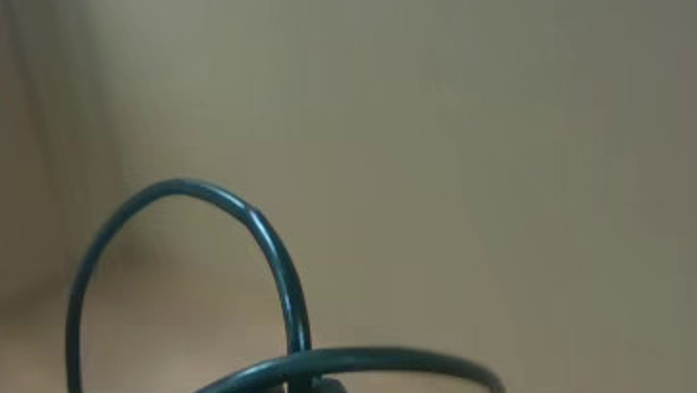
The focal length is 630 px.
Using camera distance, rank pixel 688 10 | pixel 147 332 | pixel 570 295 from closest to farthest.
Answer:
pixel 688 10 < pixel 570 295 < pixel 147 332

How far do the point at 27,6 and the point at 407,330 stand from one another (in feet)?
2.28

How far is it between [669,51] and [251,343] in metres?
0.58

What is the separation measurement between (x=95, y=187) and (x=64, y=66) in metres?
0.21

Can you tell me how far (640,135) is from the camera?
1.716ft

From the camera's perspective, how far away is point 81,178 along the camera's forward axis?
39.08 inches

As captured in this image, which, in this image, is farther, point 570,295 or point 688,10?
point 570,295

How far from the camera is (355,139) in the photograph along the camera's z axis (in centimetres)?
70.7

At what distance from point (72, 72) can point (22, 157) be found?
15.1 centimetres

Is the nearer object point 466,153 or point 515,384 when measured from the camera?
point 466,153

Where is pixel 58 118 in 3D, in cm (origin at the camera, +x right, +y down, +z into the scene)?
(-45.3, -12.2, 93.9)

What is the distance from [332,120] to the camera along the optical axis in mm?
716

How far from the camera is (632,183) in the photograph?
54.4cm

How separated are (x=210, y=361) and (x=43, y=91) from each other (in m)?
0.48

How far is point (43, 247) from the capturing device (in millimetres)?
964

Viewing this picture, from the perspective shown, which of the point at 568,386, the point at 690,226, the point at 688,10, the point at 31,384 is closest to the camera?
the point at 688,10

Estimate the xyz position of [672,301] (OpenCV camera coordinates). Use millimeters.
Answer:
(281, 91, 567)

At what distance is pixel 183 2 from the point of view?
2.567 feet

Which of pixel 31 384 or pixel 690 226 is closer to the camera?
pixel 690 226

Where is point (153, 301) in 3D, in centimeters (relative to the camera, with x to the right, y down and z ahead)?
(-28.8, 15.4, 90.1)

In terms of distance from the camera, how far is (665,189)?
1.739 feet

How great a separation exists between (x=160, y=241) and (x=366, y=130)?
1.629 feet

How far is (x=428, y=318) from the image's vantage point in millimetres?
755
